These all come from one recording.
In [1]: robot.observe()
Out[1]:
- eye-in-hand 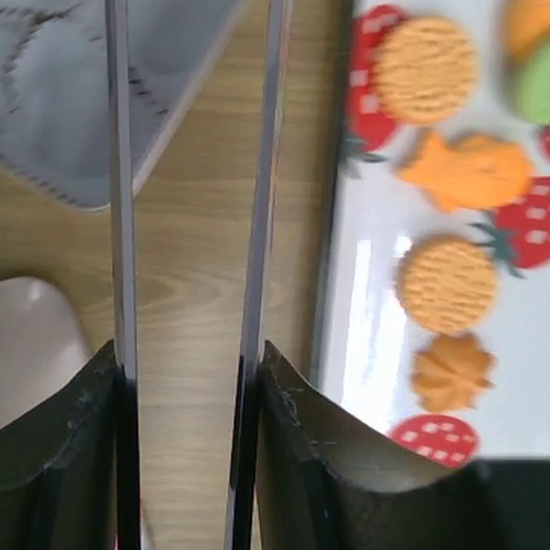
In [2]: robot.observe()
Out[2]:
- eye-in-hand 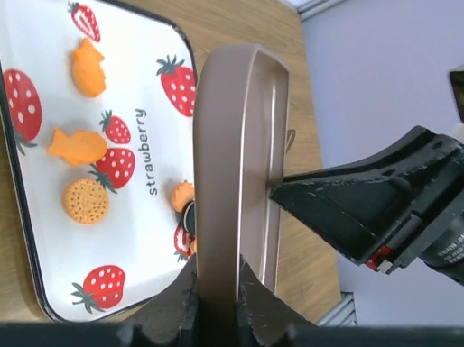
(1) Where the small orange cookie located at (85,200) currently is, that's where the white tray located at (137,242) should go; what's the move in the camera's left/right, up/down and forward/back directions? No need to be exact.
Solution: 2 inches left, 2 inches up, 2 inches back
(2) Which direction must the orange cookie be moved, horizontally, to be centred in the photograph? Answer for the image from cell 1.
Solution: Left
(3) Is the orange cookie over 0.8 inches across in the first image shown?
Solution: Yes
